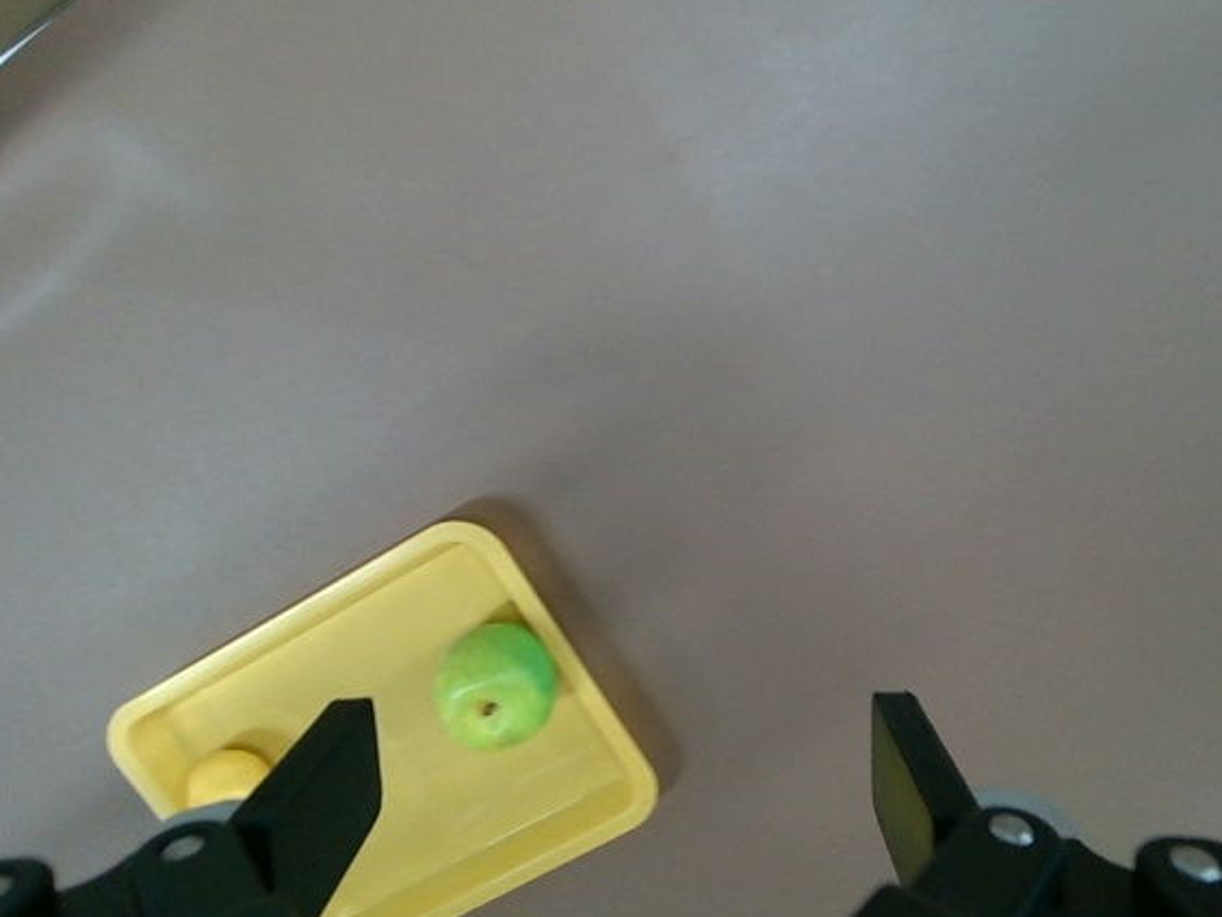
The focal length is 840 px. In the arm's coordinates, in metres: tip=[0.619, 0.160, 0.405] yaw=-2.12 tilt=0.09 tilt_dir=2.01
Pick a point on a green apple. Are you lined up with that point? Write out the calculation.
Green apple: at (495, 679)
Spot straight below the gripper: (690, 377)
Offset right in the image ≈ -0.130 m
Offset up in the image ≈ -0.192 m
Image right, in the arm's axes = (cos(yaw), sin(yaw)) = (cos(-2.12), sin(-2.12)) = (-0.522, -0.853)
Image up, in the arm's axes = (-sin(yaw), cos(yaw)) = (0.853, -0.522)
Move = offset right × image right + offset up × image up = -0.130 × (-0.522, -0.853) + (-0.192) × (0.853, -0.522) = (-0.096, 0.211) m
Target = tip + move = (0.619, 0.160) + (-0.096, 0.211) = (0.523, 0.371) m
Length of the move = √((-0.096)² + 0.211²) = 0.232 m
Lined up (within 0.02 m)? 0.232 ≥ 0.02, so no
